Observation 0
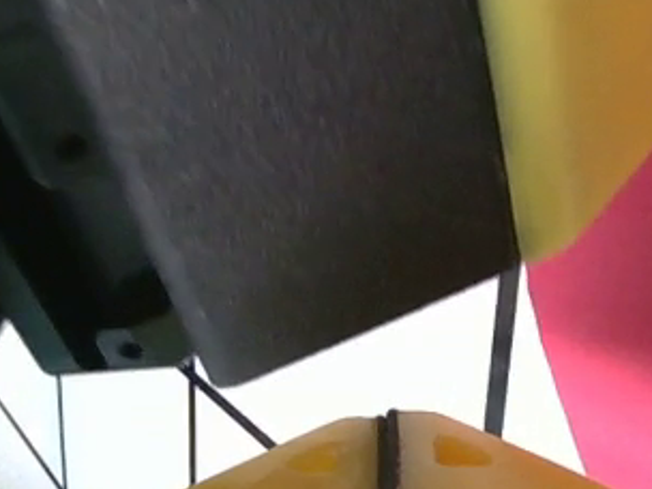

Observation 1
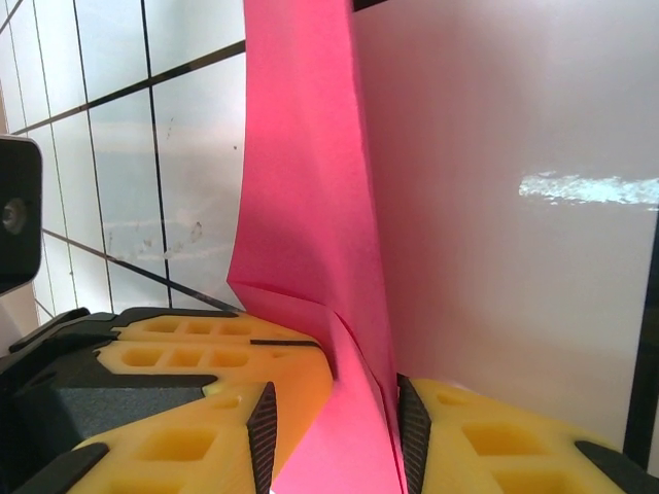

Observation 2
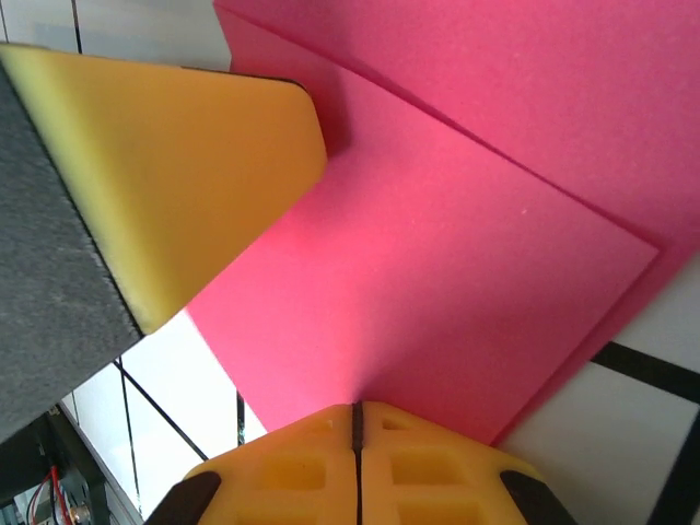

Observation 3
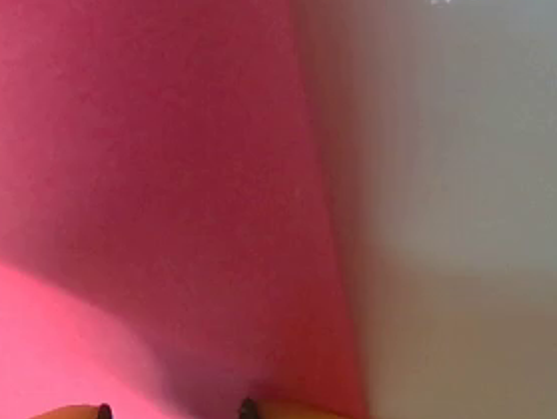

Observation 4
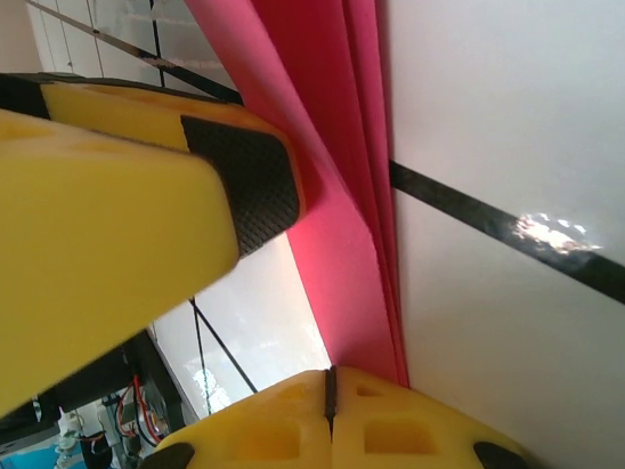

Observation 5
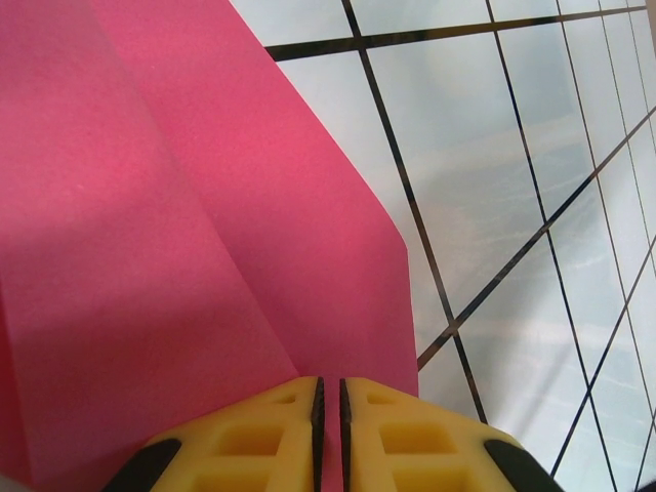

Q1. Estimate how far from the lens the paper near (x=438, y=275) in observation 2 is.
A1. From the lens, the paper near (x=438, y=275) in observation 2 is about 7.5 centimeters away.

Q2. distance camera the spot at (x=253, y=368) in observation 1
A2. The spot at (x=253, y=368) in observation 1 has a depth from the camera of 10.8 centimeters.

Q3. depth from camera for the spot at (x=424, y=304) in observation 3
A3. The estimated depth of the spot at (x=424, y=304) in observation 3 from the camera is 8.1 centimeters.

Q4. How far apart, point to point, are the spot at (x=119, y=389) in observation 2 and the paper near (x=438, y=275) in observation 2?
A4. Between the spot at (x=119, y=389) in observation 2 and the paper near (x=438, y=275) in observation 2, the distance is 20.4 centimeters.

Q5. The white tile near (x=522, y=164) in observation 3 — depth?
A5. The distance between the camera and the white tile near (x=522, y=164) in observation 3 comes out to 7.1 centimeters.

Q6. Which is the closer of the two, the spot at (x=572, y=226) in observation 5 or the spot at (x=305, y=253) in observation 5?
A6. Checking the spot at (x=572, y=226) in observation 5 against the spot at (x=305, y=253) in observation 5, the one with less depth is the spot at (x=305, y=253) in observation 5.

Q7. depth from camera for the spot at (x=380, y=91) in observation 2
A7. The depth of the spot at (x=380, y=91) in observation 2 is 7.4 centimeters.

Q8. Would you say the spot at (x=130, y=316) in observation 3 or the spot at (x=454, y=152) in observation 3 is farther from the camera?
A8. Between the spot at (x=130, y=316) in observation 3 and the spot at (x=454, y=152) in observation 3, the more distant from the lens is the spot at (x=130, y=316) in observation 3.

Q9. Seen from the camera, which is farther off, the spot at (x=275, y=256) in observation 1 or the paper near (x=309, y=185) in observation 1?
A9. From the camera's viewpoint, the farther of the spot at (x=275, y=256) in observation 1 and the paper near (x=309, y=185) in observation 1 is the spot at (x=275, y=256) in observation 1.

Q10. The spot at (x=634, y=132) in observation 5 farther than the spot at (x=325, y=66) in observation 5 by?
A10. The depth offset of the spot at (x=634, y=132) in observation 5 relative to the spot at (x=325, y=66) in observation 5 is 23.8 centimeters.

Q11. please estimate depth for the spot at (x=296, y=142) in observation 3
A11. Along the camera's viewing axis, the spot at (x=296, y=142) in observation 3 is 7.9 centimeters out.

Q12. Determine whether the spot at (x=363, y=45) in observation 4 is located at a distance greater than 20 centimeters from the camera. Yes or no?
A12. no

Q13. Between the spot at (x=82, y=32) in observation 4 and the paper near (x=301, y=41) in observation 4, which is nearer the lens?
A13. Measured from the camera, the closer of the paper near (x=301, y=41) in observation 4 and the spot at (x=82, y=32) in observation 4 is the paper near (x=301, y=41) in observation 4.

